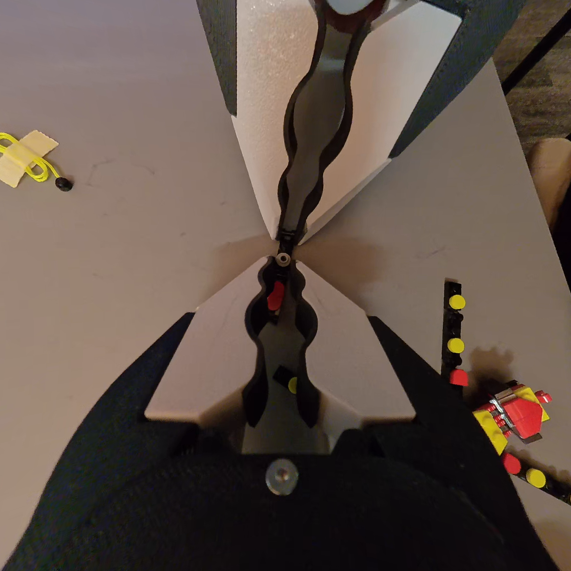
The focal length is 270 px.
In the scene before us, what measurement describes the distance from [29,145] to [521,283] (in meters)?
0.299

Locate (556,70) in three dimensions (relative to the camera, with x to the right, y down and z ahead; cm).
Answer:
(120.6, -95.3, 122.5)

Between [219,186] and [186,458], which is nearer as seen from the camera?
[186,458]

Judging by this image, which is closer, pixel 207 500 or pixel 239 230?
pixel 207 500

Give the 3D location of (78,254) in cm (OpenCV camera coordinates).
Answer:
(-11.1, -1.7, 14.7)

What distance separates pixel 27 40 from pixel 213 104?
0.387ft

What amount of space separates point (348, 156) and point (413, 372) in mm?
82

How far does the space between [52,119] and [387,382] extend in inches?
8.78

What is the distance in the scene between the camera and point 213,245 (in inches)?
6.11

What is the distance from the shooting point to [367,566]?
3.9 cm

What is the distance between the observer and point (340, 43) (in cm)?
19.1

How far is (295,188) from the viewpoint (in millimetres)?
166

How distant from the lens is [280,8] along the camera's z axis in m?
0.081

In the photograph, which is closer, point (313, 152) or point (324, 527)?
point (324, 527)

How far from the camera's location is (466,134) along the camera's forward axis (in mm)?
186

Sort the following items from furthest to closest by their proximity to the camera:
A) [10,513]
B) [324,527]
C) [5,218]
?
[5,218], [10,513], [324,527]

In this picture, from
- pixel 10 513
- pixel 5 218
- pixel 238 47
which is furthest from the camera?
pixel 5 218

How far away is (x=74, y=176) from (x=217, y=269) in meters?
0.097

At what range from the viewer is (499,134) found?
188 mm

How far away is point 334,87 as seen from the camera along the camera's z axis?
7.24 inches

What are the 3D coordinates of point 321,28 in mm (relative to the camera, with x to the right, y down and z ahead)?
(11, -76, 82)

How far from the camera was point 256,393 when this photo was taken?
2.81 inches
